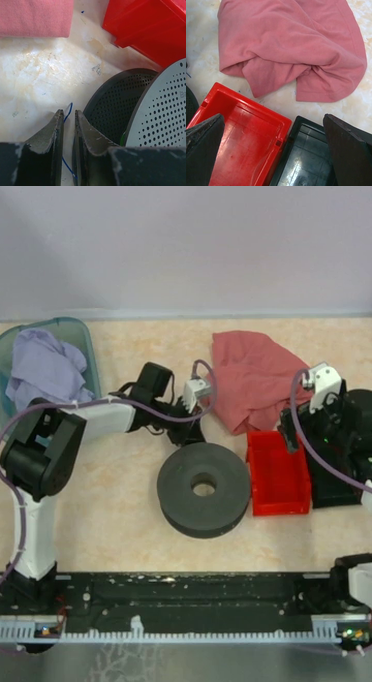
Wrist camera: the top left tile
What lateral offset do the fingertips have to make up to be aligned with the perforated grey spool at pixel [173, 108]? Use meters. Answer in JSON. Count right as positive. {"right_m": 0.080}
